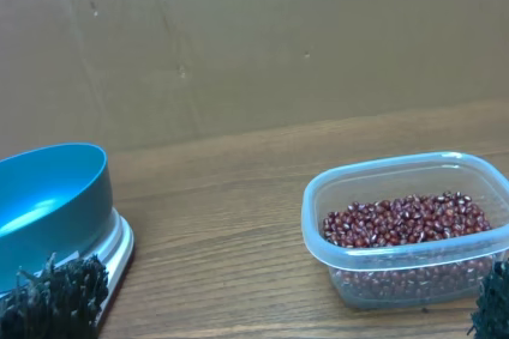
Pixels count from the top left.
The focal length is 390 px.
Does a leftward nudge carry the blue bowl seen at column 3, row 198 away from the centre or toward the centre of the image?
away from the centre
To reach the blue bowl seen at column 3, row 198 from the image centre, should the gripper move away from or towards the image's right edge?
away from
